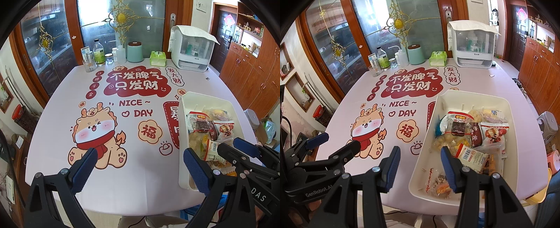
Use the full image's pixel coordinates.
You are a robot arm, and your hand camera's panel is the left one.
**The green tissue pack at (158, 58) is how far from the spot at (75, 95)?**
20.7 in

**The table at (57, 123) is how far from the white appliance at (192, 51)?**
32.4 in

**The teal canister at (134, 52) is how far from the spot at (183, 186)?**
28.2 in

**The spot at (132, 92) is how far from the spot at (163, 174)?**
13.9 in

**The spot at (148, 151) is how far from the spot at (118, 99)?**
9.8 in

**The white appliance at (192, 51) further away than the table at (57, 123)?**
yes

